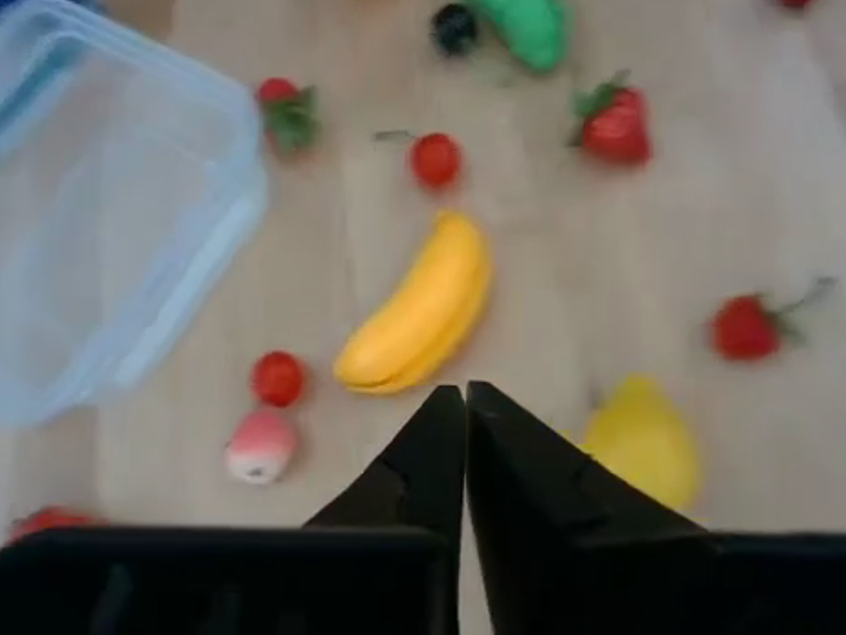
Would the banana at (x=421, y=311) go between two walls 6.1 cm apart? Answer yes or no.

yes

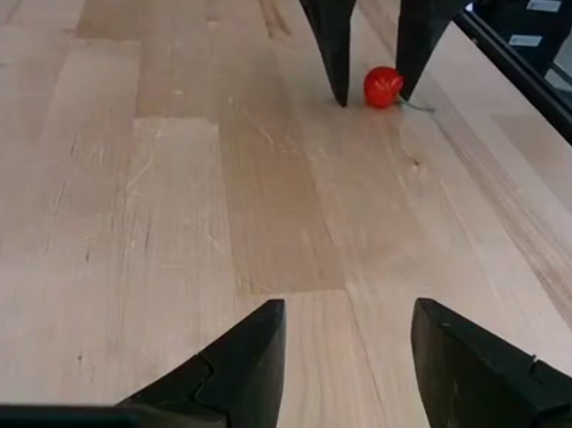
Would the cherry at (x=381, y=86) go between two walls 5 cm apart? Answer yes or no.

yes

